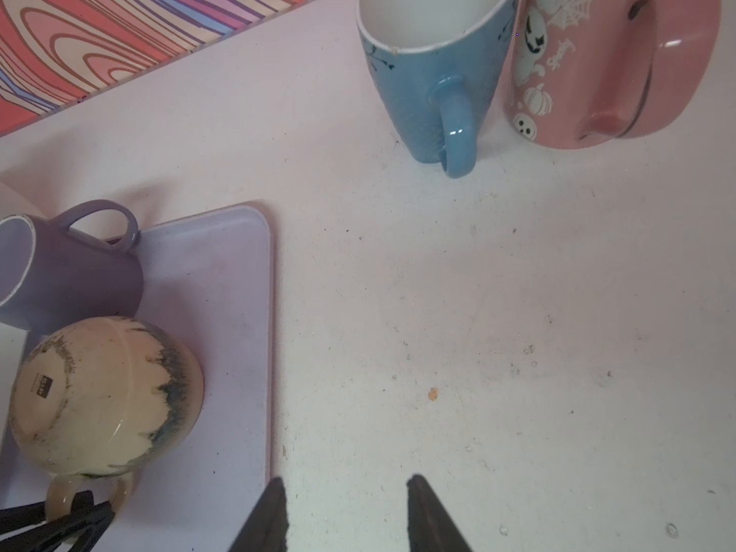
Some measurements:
Q1. Does a tool sliding straight from the taller purple ceramic mug located at (48, 278) to the blue flowered mug located at (432, 87) move toward the image's left edge?
A1. No

Q2. Would you be wrong to say the squat cream ceramic mug located at (109, 387) is in neither the centre nor the right of the picture?
A2. No

Q3. To tow the taller purple ceramic mug located at (48, 278) further from the centre of the photo, which side of it should the rope be tied to, left or right?
A3. Left

Q4. Suppose the image were accidentally flipped horizontally. Would the squat cream ceramic mug located at (109, 387) then show up to the left or right of the blue flowered mug located at (432, 87)?
A4. Right

